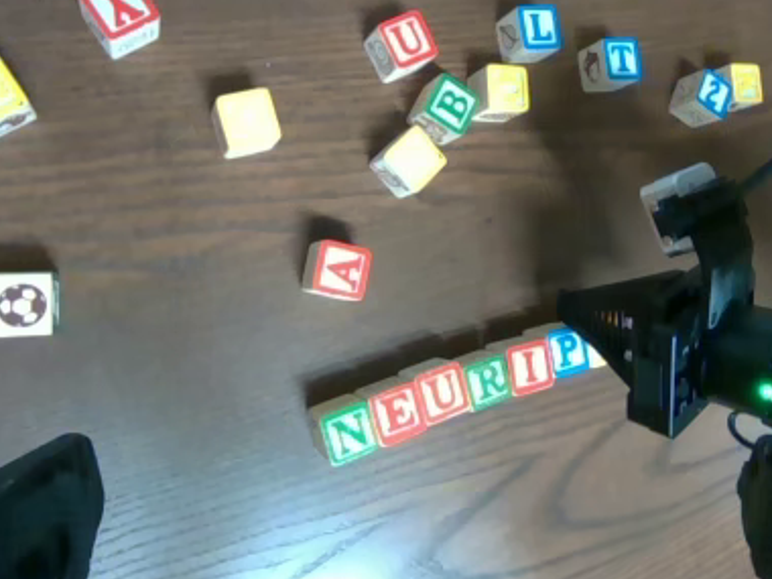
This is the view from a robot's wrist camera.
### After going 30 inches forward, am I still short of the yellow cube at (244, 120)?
No

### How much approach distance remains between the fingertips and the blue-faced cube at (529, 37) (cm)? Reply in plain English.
The remaining forward travel before the fingers are even with the blue-faced cube at (529, 37) is 38.0 centimeters.

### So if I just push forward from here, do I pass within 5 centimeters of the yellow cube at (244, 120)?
No

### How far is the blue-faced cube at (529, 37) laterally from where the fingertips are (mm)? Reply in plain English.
The lateral move that lines the hand up with the blue-faced cube at (529, 37) is 75 millimeters to the right.

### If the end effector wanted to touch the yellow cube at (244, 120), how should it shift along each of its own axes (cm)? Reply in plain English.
In the end effector's own frame, reaching the yellow cube at (244, 120) takes a move of 9.4 centimeters to the left, 2.8 centimeters down and 28.3 centimeters forward.

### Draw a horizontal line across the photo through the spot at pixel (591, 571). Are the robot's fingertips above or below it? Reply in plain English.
The robot's fingertips appear above the spot at pixel (591, 571) in the photo.

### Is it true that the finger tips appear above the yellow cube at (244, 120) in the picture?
No.

